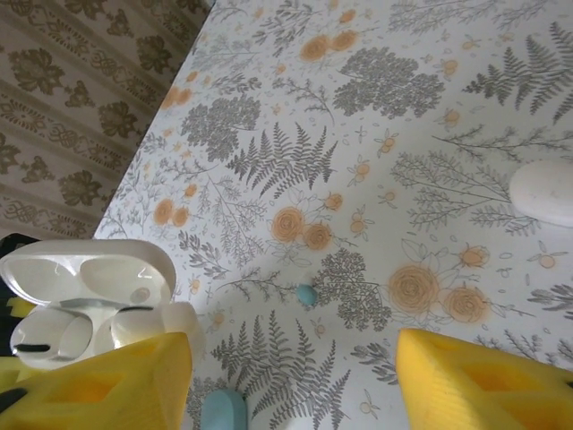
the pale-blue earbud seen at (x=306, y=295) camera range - 33cm.
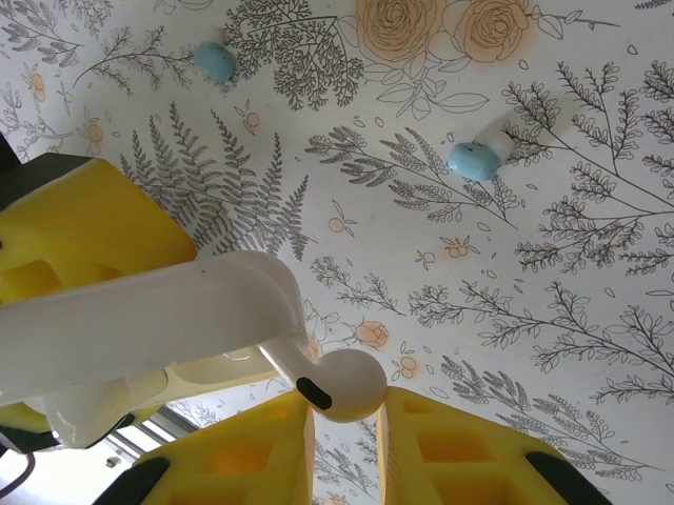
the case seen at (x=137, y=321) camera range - 6cm.
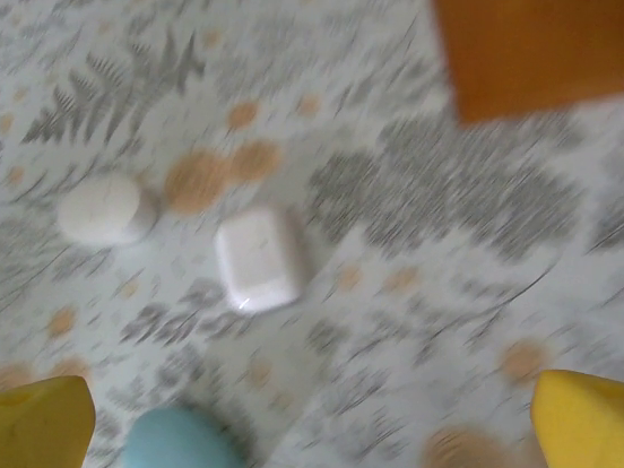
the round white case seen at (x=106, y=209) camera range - 26cm.
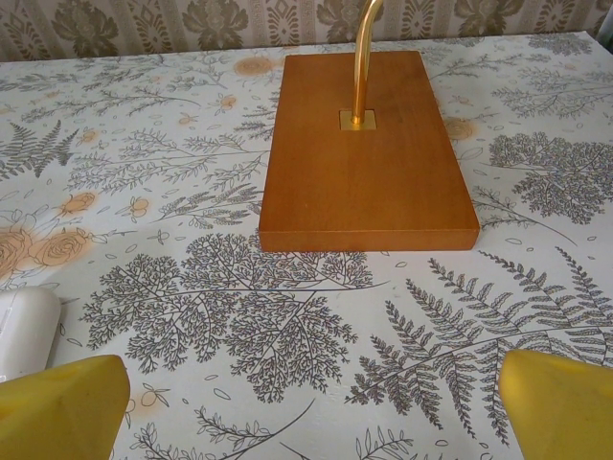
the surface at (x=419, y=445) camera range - 15cm.
